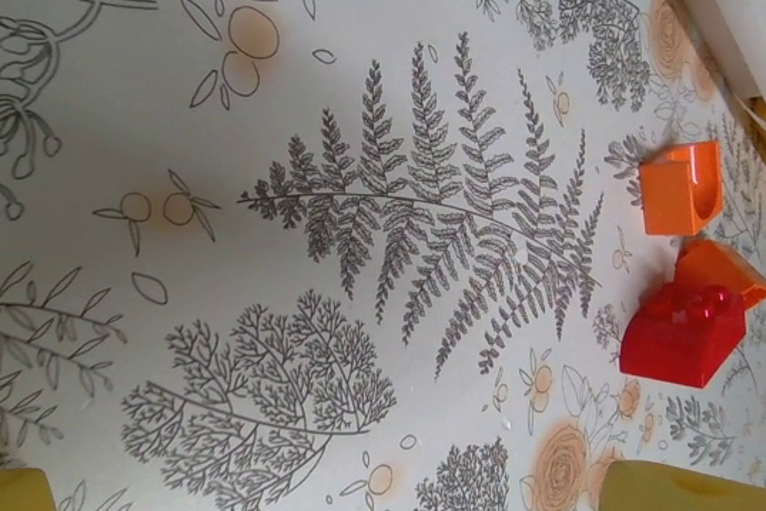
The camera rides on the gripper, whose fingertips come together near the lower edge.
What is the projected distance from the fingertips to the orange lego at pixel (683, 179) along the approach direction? 149 millimeters.
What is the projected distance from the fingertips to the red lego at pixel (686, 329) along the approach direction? 125 millimeters.
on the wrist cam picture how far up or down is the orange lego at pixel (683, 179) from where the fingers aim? 14 millimeters up.
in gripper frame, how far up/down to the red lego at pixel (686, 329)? 41 millimeters down.
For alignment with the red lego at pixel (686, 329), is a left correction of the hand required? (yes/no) No.
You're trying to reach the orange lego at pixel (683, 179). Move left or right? Right.
